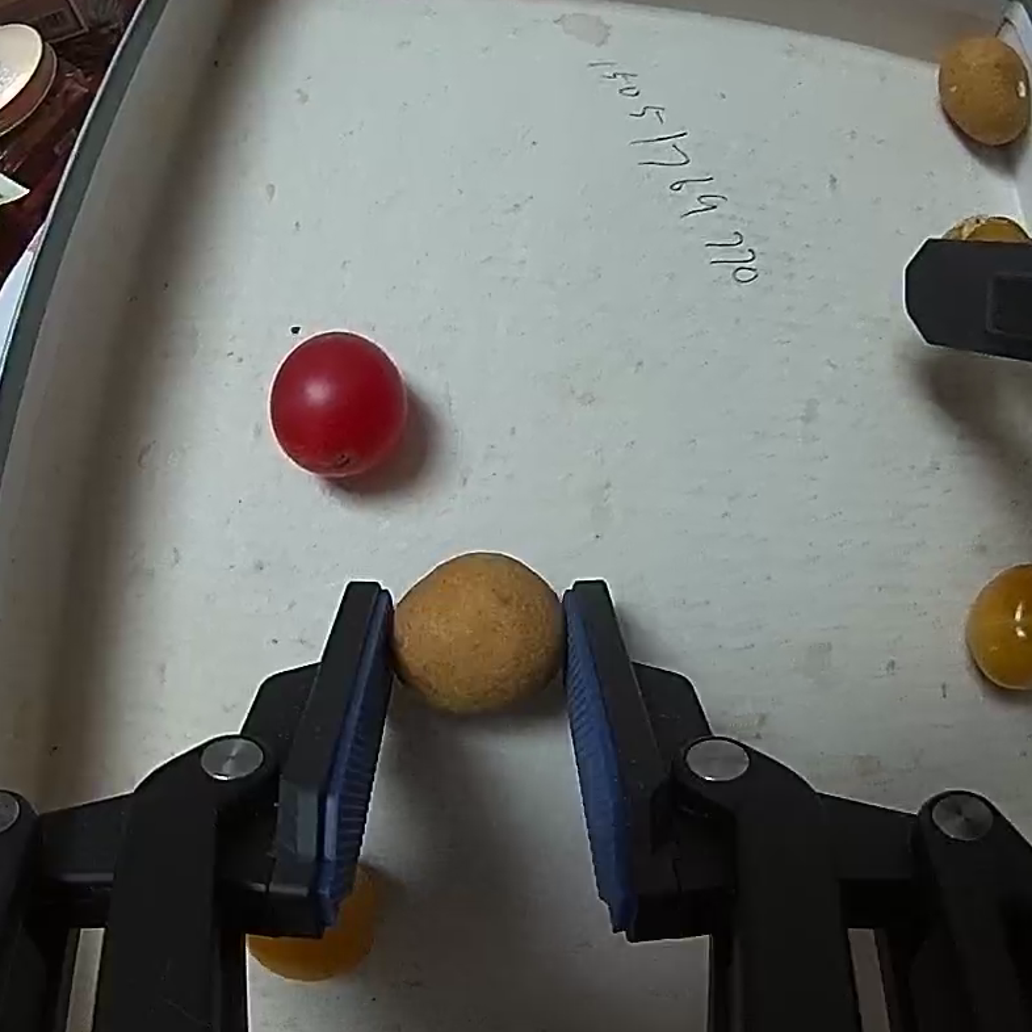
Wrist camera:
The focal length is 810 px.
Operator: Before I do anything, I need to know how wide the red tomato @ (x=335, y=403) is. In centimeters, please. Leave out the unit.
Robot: 2.2
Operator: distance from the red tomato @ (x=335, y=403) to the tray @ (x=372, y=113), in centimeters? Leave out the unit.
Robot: 7.7
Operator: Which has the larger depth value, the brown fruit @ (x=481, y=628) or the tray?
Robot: tray
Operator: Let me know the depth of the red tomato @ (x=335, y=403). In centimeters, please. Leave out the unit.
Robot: 12.3
